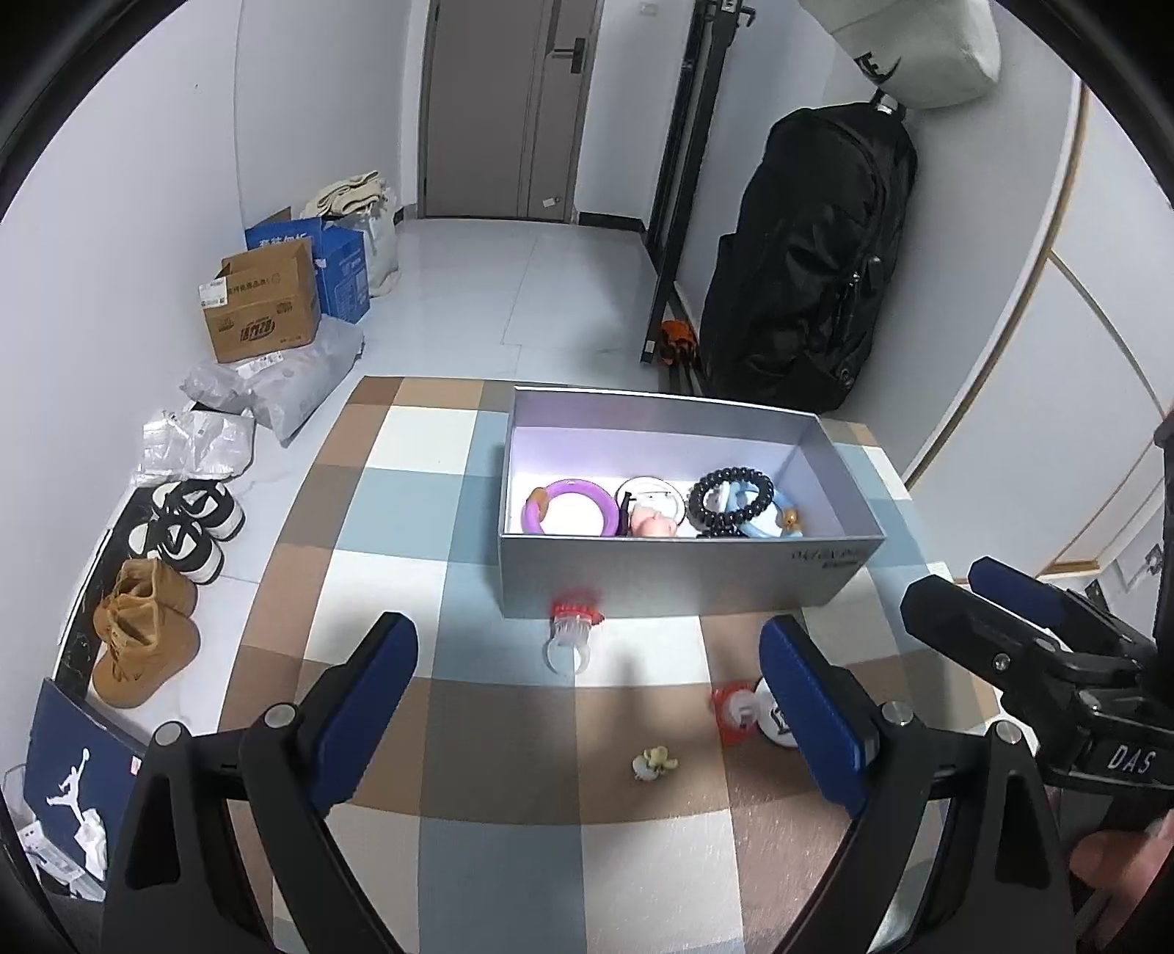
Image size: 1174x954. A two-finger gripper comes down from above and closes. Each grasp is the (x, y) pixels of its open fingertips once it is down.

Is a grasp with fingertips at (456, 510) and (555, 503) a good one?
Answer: Yes

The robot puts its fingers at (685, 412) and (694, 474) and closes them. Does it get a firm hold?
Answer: Yes

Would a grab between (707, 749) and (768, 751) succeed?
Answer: No

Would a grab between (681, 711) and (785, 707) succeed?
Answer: Yes

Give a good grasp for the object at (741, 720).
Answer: [[712, 678], [759, 748]]

